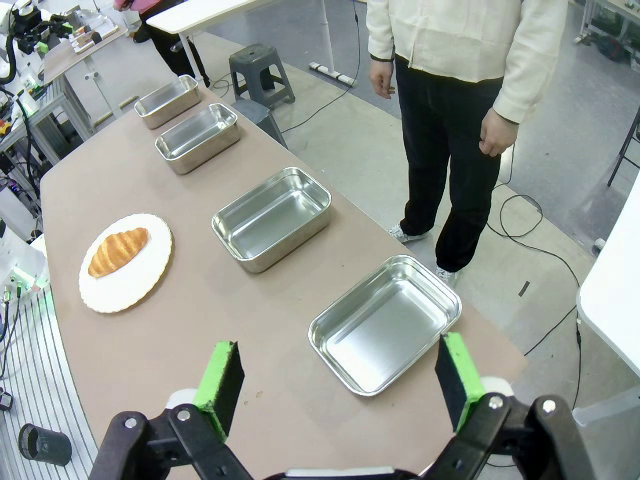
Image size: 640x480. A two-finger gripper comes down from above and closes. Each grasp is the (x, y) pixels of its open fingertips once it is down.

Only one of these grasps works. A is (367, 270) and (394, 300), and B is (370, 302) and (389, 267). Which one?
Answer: A

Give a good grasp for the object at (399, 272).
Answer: [[416, 341], [436, 362]]

